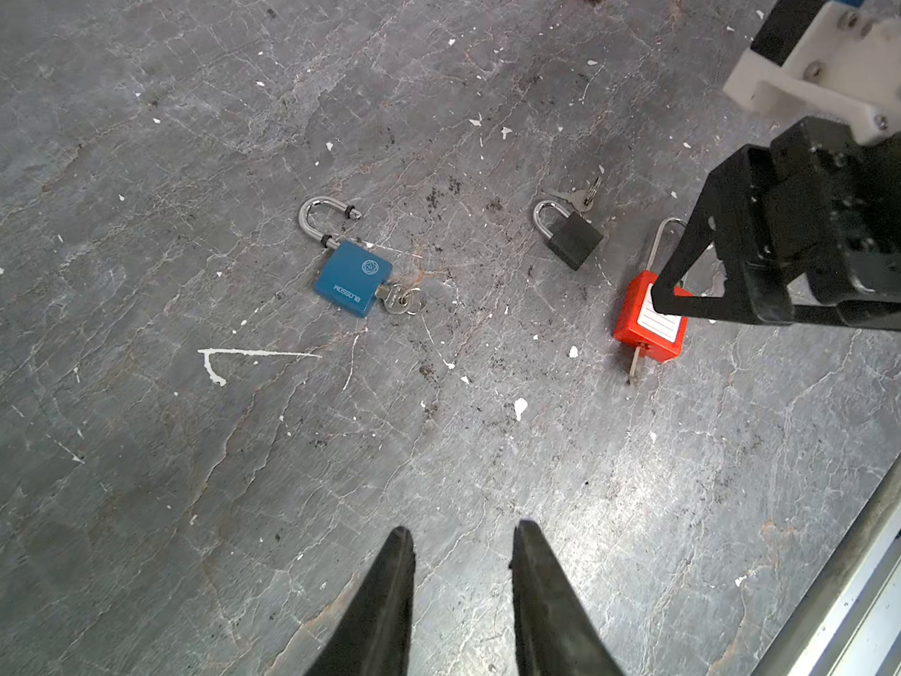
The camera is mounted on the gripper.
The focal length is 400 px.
If you flipped this picture across its horizontal axis, on which side of the red padlock near (648, 325) would the key near (404, 301) be: right or left?
left
On a mirror-reversed display of this view, which side of the black padlock near (574, 239) would the blue padlock near (354, 276) show up on, left or right?
right
If I'm facing the camera, should I look to my left or right of the key near (404, 301) to find the red padlock near (648, 325)?
left
Scanning the image from left to right, is the black padlock near (574, 239) passed before the blue padlock near (354, 276)?
no
